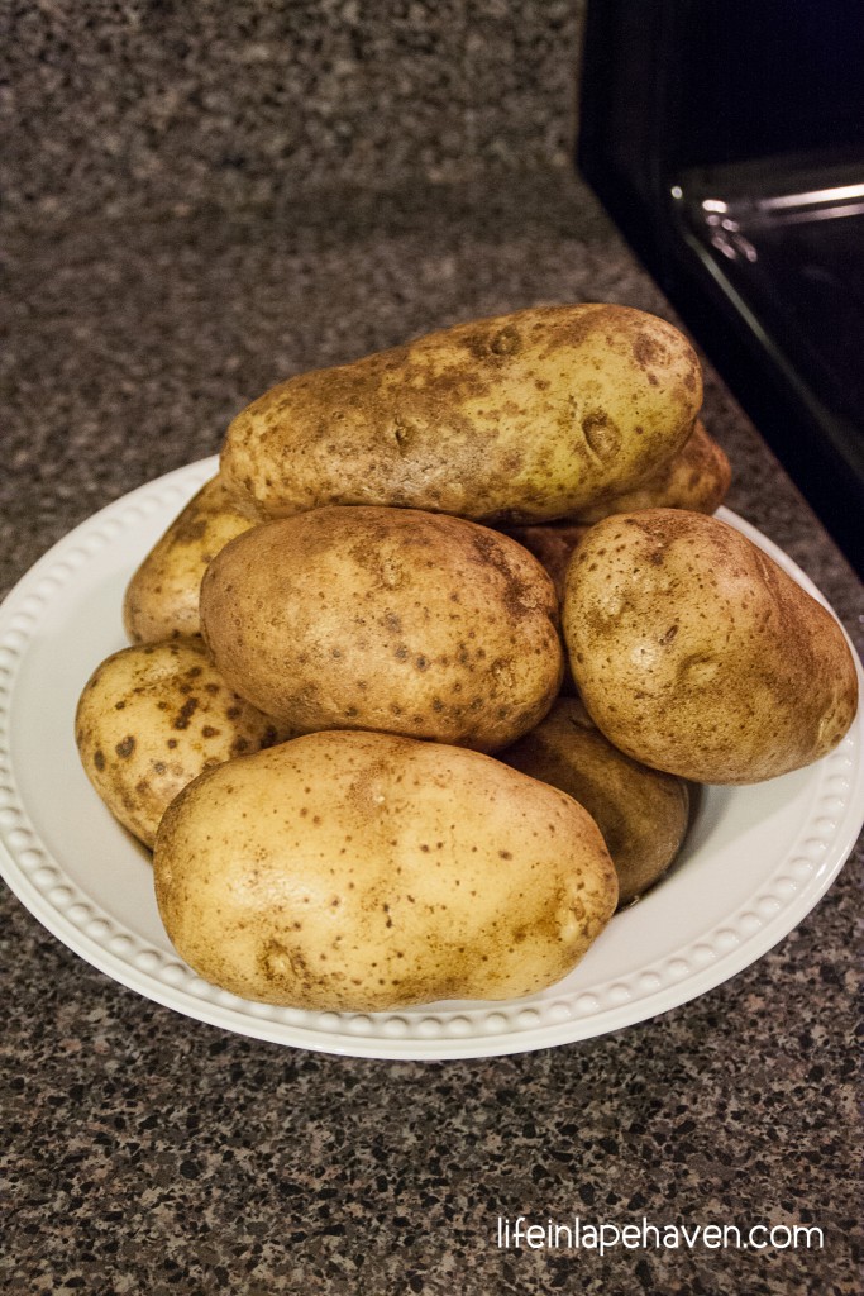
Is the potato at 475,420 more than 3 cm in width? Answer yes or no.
yes
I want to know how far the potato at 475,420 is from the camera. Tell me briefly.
The potato at 475,420 has a depth from the camera of 48.5 cm.
